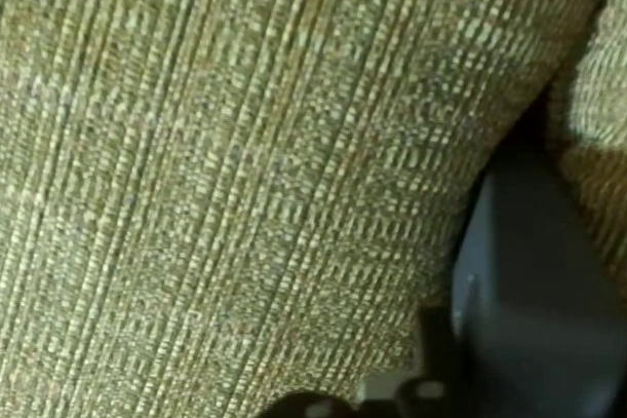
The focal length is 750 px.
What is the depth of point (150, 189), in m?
0.19
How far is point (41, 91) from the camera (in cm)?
18.5
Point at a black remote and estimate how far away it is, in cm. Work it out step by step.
Location: (549, 316)
Edges: (468, 352), (624, 303)
Apparent span = √((624 − 468)² + (352 − 303)²) = 164 px
Actual span ≈ 3.1 cm
Distance = focal length × actual span / apparent span = 750 × 3.1 / 164 = 14.2 cm
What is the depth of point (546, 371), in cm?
13.7
